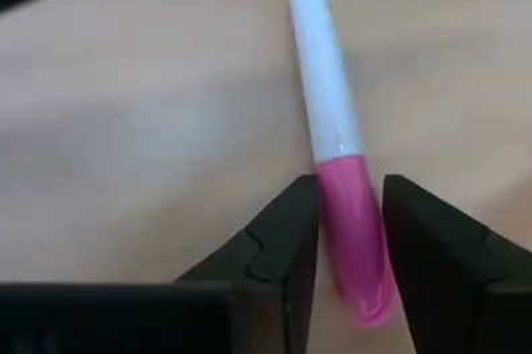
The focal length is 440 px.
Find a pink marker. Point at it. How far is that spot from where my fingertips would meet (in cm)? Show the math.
Where the fingertips would meet: pixel (353, 198), depth ~ 11.0 cm
Pink marker: pixel (351, 209), depth ~ 9.1 cm
Ahead = object depth - fingertip depth = 9.1 - 11.0 = -1.9 cm
Right of the fingertips ~ -0.2 cm
Down from the fingertips ~ -0.1 cm
Total distance = sqrt(ahead**2 + right**2 + down**2) = sqrt((-1.9)**2 + (-0.2)**2 + (-0.1)**2) = 1.9 cm
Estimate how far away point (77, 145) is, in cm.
8.5
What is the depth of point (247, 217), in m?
0.089
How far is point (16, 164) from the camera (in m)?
0.082
